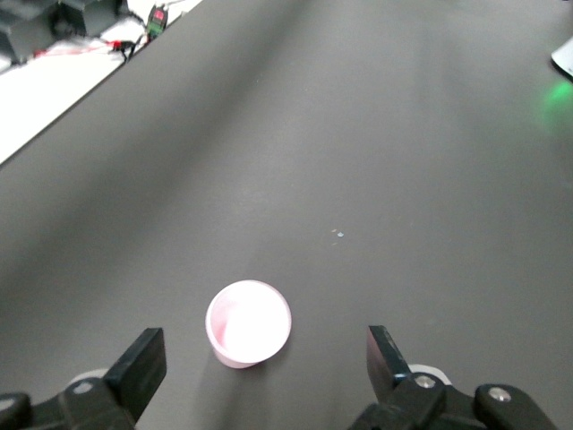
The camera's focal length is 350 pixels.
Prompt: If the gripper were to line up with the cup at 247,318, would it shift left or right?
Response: left

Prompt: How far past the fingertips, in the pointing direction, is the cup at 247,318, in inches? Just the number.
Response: 7.6

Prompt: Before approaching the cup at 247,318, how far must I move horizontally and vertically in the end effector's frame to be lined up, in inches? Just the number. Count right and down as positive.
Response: -1.3, 2.3

